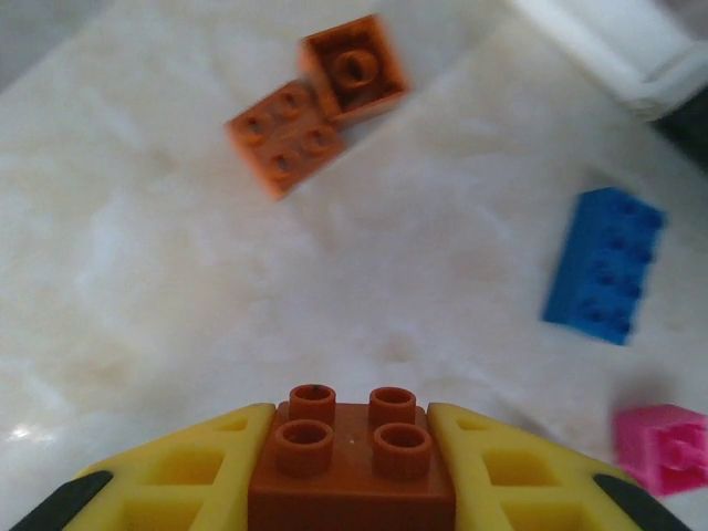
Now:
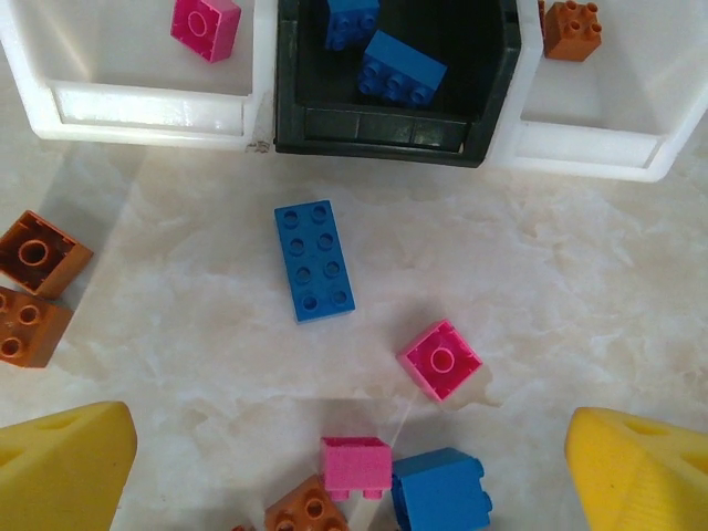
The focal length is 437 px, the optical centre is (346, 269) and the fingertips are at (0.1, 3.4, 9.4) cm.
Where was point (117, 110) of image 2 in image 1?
out of view
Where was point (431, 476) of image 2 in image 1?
out of view
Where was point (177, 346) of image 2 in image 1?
[418, 267]
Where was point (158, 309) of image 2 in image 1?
[420, 212]
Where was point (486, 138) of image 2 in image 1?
out of view
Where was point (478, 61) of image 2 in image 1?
out of view
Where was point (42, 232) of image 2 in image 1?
[373, 49]
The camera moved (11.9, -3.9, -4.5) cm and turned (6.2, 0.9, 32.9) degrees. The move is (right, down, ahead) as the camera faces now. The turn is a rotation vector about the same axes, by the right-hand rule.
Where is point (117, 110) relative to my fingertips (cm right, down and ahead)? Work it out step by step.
Same point in image 1: out of view, so can't triangulate
Depth by eye ≈ 21.7 cm
Right of the camera ≈ -11.5 cm
Down from the camera ≈ -8.0 cm
Offset = (right, down, depth) − fingertips = (-11.5, -8.0, 21.7) − (0.1, 3.4, 9.4) = (-11.6, -11.4, 12.3) cm
Would the fingertips close on that exact spot? no
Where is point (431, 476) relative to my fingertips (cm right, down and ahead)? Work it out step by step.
Same point in image 1: out of view, so can't triangulate
Depth by eye ≈ 20.7 cm
Right of the camera = (x − centre x) × depth ÷ focal length = (431 − 346) × 20.7 ÷ 437 = 4.0 cm
Down from the camera = (y − centre y) × depth ÷ focal length = (476 − 269) × 20.7 ÷ 437 = 9.8 cm
Offset = (right, down, depth) − fingertips = (4.0, 9.8, 20.7) − (0.1, 3.4, 9.4) = (3.9, 6.4, 11.3) cm
Would the fingertips close on that exact spot? no
